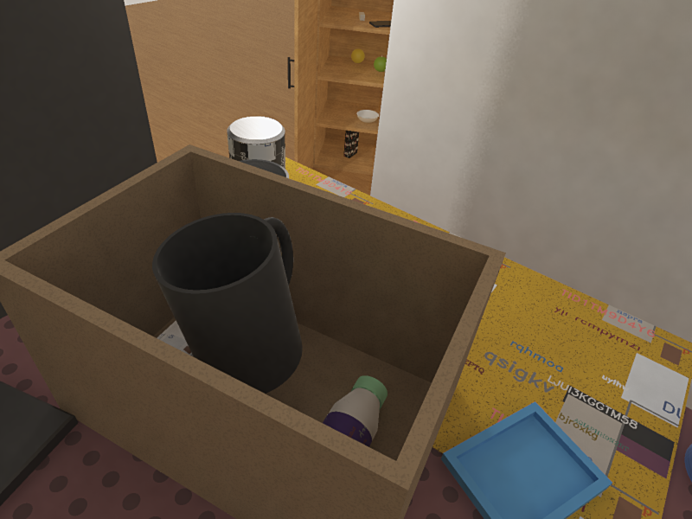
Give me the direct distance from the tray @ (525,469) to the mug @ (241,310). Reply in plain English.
The segment joining the tray @ (525,469) and the mug @ (241,310) has a length of 28.0 cm.
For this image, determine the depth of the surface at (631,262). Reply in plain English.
The surface at (631,262) appears at a camera distance of 78.7 cm.
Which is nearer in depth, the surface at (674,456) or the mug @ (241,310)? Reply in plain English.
Between the mug @ (241,310) and the surface at (674,456), the nearer to the camera turns out to be the mug @ (241,310).
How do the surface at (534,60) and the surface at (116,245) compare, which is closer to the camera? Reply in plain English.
Depth-wise, of the surface at (534,60) and the surface at (116,245), the nearer is the surface at (116,245).
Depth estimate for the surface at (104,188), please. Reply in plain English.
Measured from the camera, the surface at (104,188) is 84.1 cm away.
